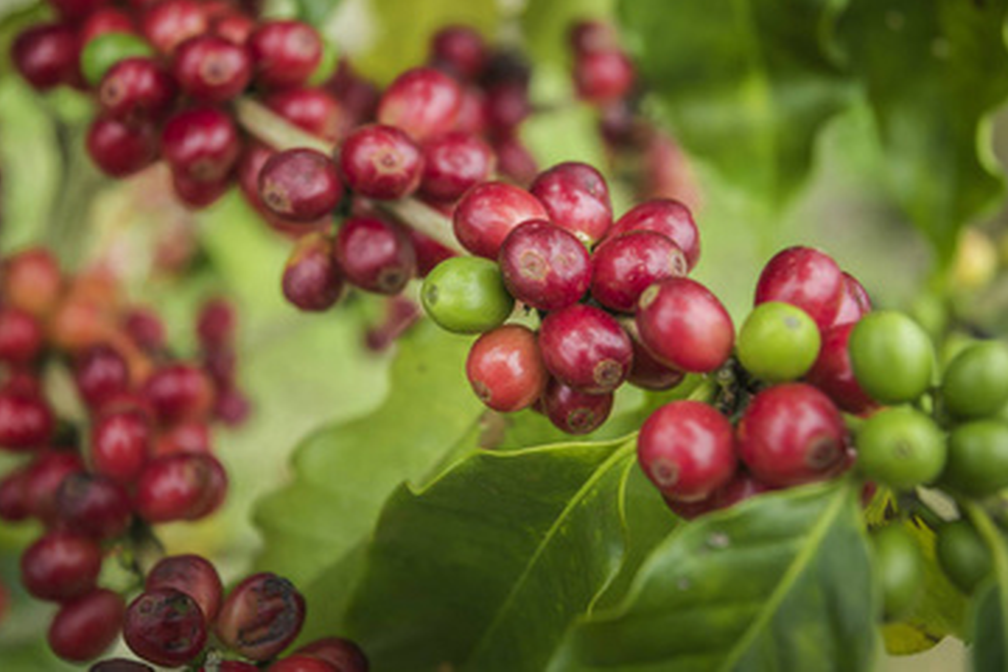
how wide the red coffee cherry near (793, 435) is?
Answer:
1.3 centimeters
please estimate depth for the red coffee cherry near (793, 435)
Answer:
18.7 centimeters
